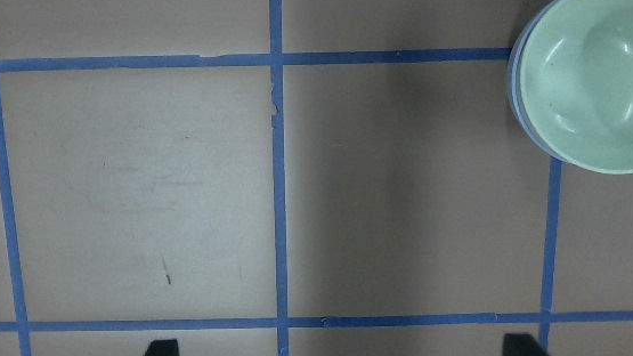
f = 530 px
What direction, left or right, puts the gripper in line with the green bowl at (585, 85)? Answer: right
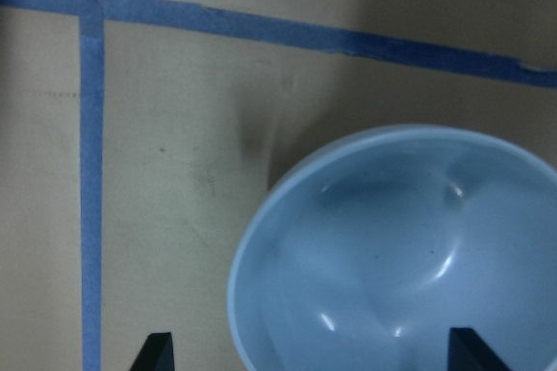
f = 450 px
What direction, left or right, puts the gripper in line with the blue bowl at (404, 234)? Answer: right
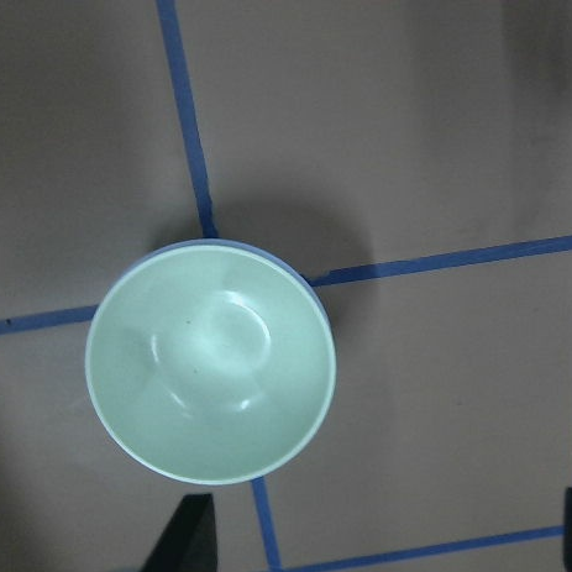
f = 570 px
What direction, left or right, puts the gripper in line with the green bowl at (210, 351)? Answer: left
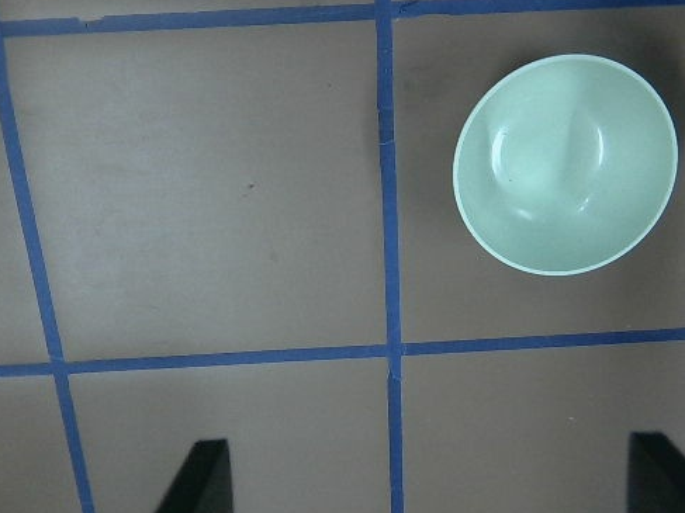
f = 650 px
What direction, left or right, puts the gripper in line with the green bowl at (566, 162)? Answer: right
